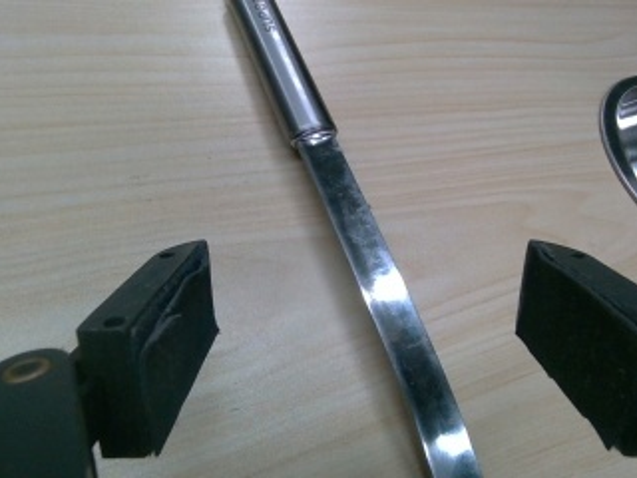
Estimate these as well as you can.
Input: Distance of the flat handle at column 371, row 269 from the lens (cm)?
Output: Roughly 16.2 centimeters
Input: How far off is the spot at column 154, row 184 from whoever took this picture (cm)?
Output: Roughly 16.6 centimeters
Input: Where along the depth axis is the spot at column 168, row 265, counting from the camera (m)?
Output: Roughly 0.085 meters
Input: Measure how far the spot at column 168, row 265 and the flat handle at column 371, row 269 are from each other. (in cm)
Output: Roughly 9.1 centimeters
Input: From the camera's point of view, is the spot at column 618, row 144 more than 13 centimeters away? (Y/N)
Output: Y
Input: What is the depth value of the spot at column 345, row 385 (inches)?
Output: Roughly 5.8 inches
